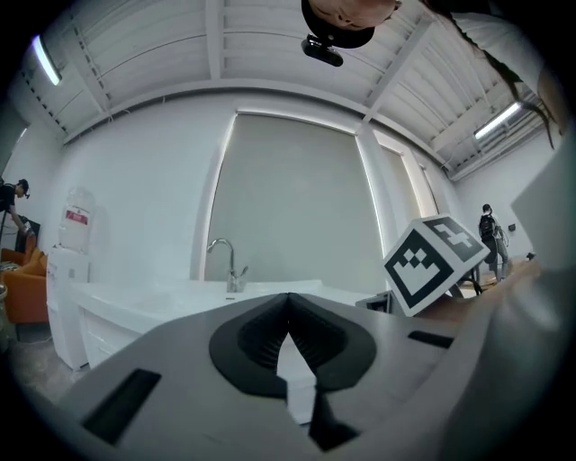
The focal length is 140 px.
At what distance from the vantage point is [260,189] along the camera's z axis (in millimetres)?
1058

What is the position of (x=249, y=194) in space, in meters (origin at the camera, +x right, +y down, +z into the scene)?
(-0.298, -0.281, 1.031)

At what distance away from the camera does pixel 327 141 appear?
1383 mm

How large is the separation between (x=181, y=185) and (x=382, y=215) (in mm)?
1739

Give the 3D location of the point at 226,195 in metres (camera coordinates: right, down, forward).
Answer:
(-0.477, -0.263, 0.989)

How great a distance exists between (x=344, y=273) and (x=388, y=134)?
7.145 feet

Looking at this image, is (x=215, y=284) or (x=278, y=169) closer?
(x=215, y=284)

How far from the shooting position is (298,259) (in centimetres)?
97.0

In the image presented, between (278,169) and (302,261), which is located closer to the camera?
(302,261)

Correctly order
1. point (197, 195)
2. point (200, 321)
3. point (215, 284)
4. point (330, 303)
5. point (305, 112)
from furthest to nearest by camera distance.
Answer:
point (305, 112)
point (197, 195)
point (215, 284)
point (330, 303)
point (200, 321)

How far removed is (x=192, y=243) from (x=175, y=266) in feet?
0.543

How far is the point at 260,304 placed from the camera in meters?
0.088

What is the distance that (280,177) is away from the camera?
1124 mm

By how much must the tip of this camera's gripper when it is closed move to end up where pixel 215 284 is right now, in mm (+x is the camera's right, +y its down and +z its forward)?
(-386, 239, 525)

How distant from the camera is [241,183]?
1.041m

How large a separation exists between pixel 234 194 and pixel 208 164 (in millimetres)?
300

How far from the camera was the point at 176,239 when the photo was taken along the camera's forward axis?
0.676 meters

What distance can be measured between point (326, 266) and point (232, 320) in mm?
1011

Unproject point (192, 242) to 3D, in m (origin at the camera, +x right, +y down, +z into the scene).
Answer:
(-0.555, 0.077, 0.694)

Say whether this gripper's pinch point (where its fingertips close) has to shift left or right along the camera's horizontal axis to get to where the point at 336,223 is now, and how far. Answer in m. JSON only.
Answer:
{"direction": "right", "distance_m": 0.405}

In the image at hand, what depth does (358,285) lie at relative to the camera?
100.6cm

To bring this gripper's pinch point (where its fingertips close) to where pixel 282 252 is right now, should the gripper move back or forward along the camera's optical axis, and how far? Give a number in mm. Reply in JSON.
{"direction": "forward", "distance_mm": 851}

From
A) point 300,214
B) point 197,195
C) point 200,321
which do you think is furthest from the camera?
point 300,214

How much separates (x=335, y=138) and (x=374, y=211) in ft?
3.303

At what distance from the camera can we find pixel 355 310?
2.97 inches

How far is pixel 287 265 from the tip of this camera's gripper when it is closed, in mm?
858

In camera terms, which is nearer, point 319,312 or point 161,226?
point 319,312
